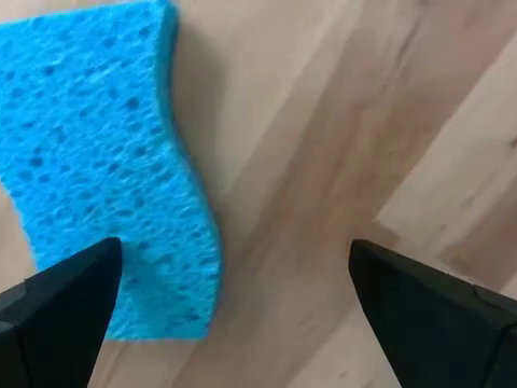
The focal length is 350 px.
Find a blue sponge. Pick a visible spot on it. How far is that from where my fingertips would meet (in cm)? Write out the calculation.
Where the fingertips would meet: pixel (242, 258), depth ≈ 11.0 cm
Blue sponge: pixel (86, 155), depth ≈ 10.7 cm
Forward = object depth − fingertip depth = 10.7 − 11.0 = -0.3 cm
Right of the fingertips ≈ -4.8 cm
Down from the fingertips ≈ -3.2 cm
Straight-line distance = √(forward² + right² + down²) = √((-0.3)² + (-4.8)² + (-3.2)²) = 5.8 cm
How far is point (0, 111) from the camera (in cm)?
10.9
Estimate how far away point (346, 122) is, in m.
0.11
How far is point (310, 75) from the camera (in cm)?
10.7
